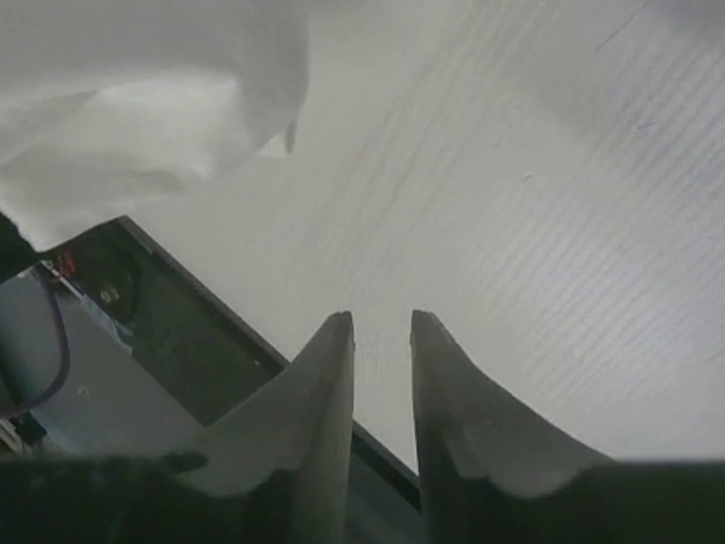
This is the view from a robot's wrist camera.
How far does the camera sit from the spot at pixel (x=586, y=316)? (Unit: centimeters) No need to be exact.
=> About 25 cm
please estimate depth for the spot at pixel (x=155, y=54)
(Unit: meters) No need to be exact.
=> About 0.16 m
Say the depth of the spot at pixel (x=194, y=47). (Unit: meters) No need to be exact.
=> About 0.16 m
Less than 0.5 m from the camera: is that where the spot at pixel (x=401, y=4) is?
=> Yes
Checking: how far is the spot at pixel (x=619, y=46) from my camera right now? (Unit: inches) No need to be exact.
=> About 8 in
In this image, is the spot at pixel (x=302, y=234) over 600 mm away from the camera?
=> No
